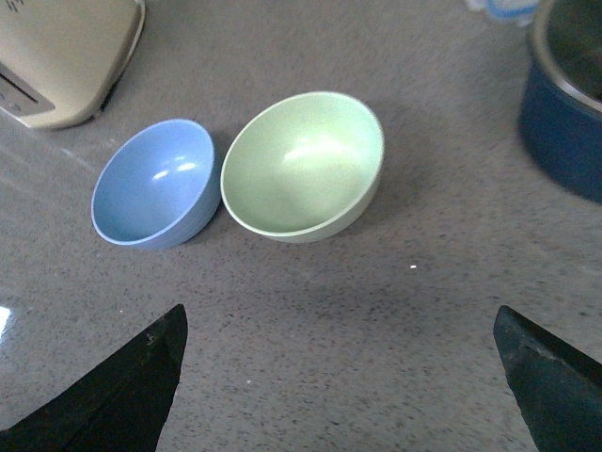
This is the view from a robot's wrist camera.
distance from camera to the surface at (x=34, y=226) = 45.5 cm
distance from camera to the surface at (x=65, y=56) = 44.9 cm
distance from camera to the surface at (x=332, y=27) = 42.7 cm
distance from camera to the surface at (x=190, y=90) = 47.1 cm
